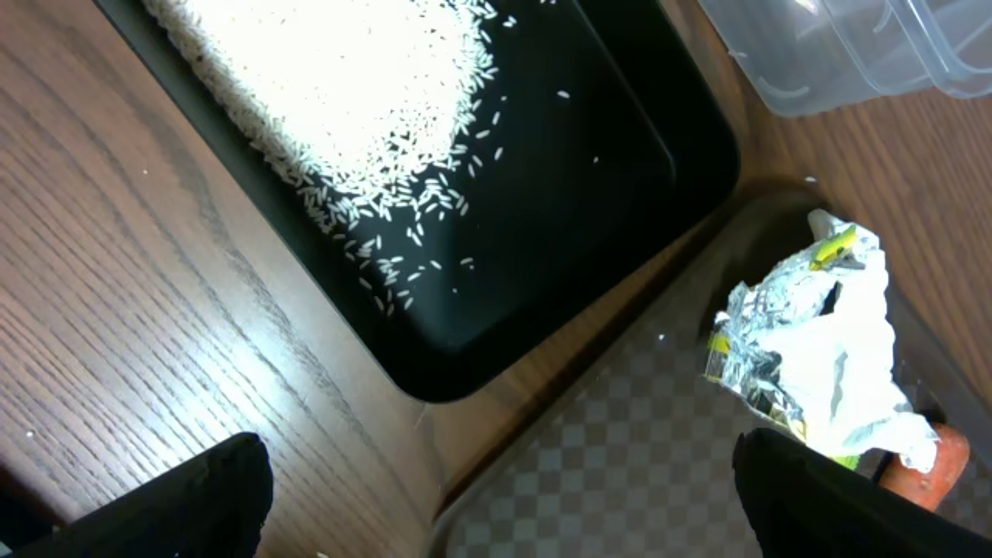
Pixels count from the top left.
Input: From the camera's view, is my hand to the right of the black tray @ (x=569, y=219)? (yes/no)
Output: no
Input: On the image's horizontal axis, does the black tray @ (x=569, y=219) fall left or right of the silvery-white wrapper @ (x=803, y=358)?
Output: left
Input: Which horizontal direction in the frame leads the carrot @ (x=924, y=489) to the black tray @ (x=569, y=219)?
Output: left
Input: The black tray @ (x=569, y=219) doesn't move. Which direction in the frame, up or down, does the silvery-white wrapper @ (x=803, y=358) have to travel to reach it?
Output: up
Input: I need the gripper to get away from the carrot @ (x=924, y=489). In the image, should it go down or up?
Output: up
